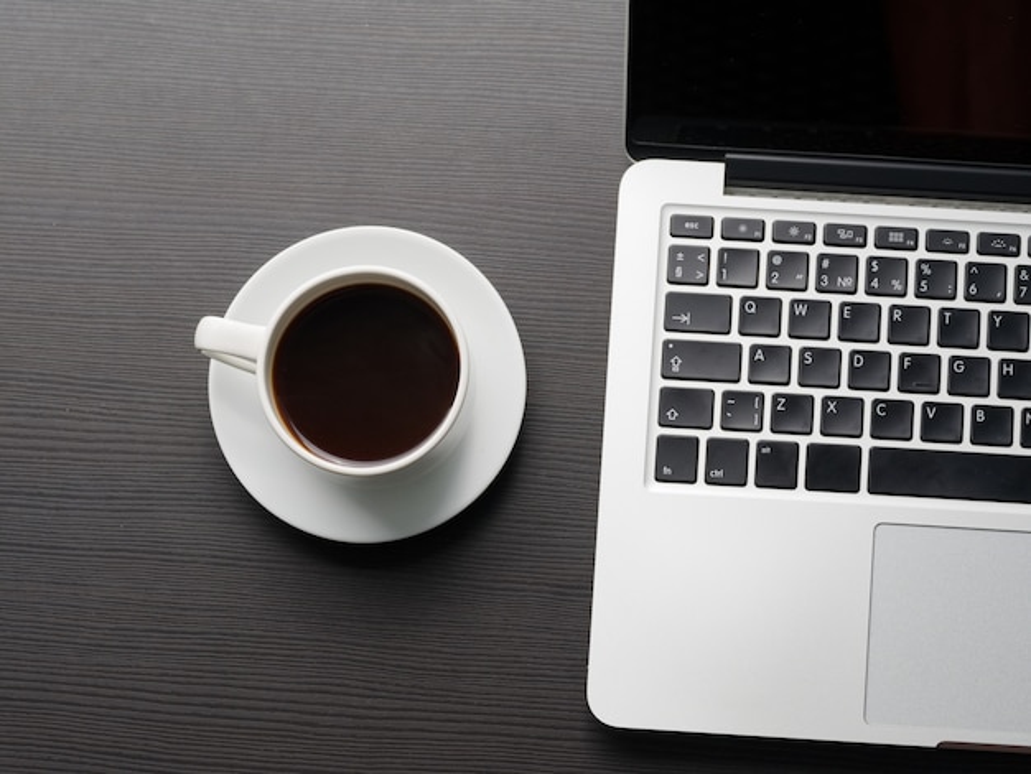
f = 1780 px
What distance is the white coffee cup at (353, 371) from the camera at? Answer in a sentence.
Answer: Looking through the camera, the white coffee cup at (353, 371) is about 673 mm away.
From this vantage point, how far off is the touchpad? Answer in a sentence.
Answer: The distance from the camera to the touchpad is 671 mm.
I need to know: is the cup rim over 400 mm from the camera?
Answer: yes
distance from camera to the white saucer? Answer in a sentence.
Answer: The camera is separated from the white saucer by 681 mm.
Is the gap between the camera and the function key row at (845, 234) smaller than 2000 mm?
Answer: yes
How far is the spot at (689, 600) from me, looking through this camera? Answer in a sentence.
Answer: From the lens, the spot at (689, 600) is about 672 mm away.
How far does the spot at (257, 25) lie from the point of view of this shot? Answer in a sentence.
Answer: In this image, the depth of the spot at (257, 25) is roughly 731 mm.
How far away from the viewer does the spot at (346, 414) sit? Answer in a sentence.
Answer: In this image, the depth of the spot at (346, 414) is roughly 671 mm.
